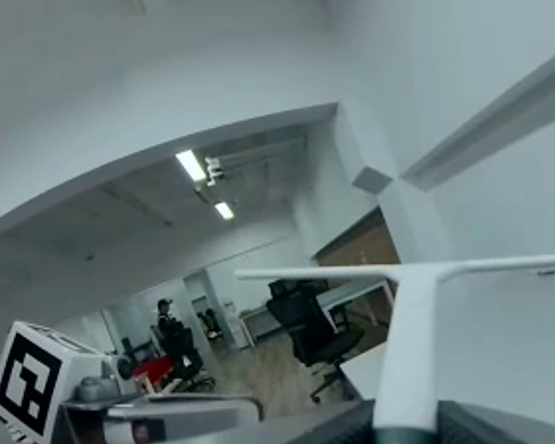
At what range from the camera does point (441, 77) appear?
45.25 inches

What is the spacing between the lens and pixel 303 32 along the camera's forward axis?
207.7 centimetres

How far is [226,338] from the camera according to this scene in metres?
5.960

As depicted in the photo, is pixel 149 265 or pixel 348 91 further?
pixel 149 265

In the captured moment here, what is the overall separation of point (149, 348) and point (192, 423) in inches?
244.28

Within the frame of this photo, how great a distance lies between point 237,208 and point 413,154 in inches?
200.46

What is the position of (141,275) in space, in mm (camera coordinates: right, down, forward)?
(-2771, 992, 6294)

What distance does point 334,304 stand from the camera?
116.06 inches

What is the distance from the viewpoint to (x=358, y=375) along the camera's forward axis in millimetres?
832

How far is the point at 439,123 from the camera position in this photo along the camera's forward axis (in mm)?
1249

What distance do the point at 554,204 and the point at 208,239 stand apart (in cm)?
604.1

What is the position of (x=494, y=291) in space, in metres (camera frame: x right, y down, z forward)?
(0.847, 0.275, 0.949)

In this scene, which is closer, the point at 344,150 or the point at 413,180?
the point at 413,180

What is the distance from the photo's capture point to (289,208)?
6.359 meters

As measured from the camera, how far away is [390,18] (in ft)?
4.574

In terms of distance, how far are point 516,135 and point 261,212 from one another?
18.308ft

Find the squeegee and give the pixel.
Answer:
(411, 332)

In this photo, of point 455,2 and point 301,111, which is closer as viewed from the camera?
point 455,2
